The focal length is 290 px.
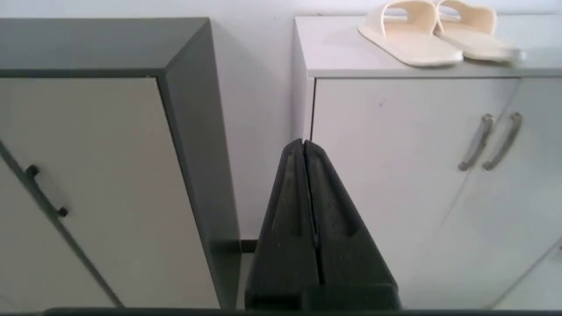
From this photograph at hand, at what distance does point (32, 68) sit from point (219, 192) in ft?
1.246

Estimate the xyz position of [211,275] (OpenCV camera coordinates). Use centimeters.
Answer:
(-14.1, 23.2, 58.7)

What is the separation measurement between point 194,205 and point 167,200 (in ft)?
0.139

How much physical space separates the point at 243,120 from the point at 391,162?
1.182ft

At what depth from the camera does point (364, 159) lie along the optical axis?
1.304 ft

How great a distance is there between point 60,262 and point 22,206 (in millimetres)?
156

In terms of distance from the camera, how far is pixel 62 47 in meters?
0.380

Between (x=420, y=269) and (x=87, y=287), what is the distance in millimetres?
693

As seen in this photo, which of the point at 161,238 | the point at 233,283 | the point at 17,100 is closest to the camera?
the point at 17,100

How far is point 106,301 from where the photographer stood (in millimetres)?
646

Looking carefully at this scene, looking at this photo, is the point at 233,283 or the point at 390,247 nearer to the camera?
the point at 390,247

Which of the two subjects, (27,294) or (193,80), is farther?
(27,294)

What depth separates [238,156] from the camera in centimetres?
71.9

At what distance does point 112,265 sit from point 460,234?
65.4 cm

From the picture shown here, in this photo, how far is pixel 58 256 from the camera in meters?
0.537

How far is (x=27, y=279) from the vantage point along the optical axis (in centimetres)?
58.4

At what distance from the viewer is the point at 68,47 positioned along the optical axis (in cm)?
38.0

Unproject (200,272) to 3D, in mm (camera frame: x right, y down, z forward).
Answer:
(-160, 222, 576)

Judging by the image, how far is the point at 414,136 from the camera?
0.376 m

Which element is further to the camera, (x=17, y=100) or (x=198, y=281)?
(x=198, y=281)

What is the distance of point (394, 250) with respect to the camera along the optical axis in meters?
0.528

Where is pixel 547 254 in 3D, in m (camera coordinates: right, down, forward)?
(0.496, 0.170, 0.529)

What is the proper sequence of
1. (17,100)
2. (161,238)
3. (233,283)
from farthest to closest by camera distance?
1. (233,283)
2. (161,238)
3. (17,100)
